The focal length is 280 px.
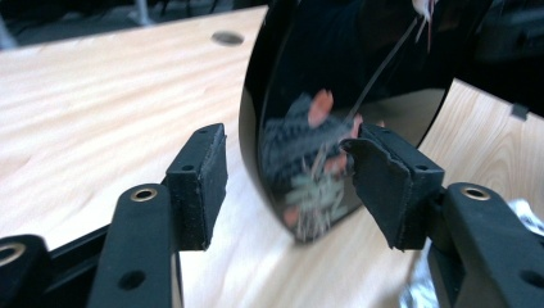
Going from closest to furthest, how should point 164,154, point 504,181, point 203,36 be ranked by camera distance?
point 164,154 → point 504,181 → point 203,36

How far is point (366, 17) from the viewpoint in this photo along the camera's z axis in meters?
0.124

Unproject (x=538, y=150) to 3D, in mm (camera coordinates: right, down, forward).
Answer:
(336, -4, 349)

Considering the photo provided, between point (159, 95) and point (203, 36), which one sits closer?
point (159, 95)

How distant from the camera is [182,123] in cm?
27.3

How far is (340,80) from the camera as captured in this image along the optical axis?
0.441ft

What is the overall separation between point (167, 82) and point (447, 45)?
27.2cm

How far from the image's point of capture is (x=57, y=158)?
0.715 feet

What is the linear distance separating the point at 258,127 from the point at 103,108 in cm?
22.6

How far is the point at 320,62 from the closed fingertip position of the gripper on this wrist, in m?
0.041

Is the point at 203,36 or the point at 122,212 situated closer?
the point at 122,212

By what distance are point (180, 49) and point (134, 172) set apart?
0.738 feet

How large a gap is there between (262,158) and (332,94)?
1.88 inches

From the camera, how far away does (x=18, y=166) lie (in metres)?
0.207

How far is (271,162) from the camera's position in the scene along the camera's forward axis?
13.3cm

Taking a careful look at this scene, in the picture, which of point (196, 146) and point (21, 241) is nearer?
point (21, 241)

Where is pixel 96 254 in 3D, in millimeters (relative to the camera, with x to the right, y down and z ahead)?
(-42, 24, 66)

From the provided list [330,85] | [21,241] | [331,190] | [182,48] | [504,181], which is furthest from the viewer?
[182,48]

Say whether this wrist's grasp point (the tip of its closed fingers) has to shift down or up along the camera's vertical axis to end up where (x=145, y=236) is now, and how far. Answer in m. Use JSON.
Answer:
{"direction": "down", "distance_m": 0.022}

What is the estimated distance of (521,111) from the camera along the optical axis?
0.420m

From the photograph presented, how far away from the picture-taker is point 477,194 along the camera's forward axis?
66 mm

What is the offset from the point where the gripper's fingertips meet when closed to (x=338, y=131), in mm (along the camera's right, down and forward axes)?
(32, -8, 46)

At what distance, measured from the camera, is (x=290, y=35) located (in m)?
0.105

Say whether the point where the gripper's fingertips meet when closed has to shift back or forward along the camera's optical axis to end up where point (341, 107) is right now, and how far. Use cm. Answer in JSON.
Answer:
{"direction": "forward", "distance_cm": 3.7}

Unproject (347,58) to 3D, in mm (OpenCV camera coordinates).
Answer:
(35, -45, 130)

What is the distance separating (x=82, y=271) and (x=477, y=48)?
238 millimetres

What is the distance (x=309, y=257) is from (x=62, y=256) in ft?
0.528
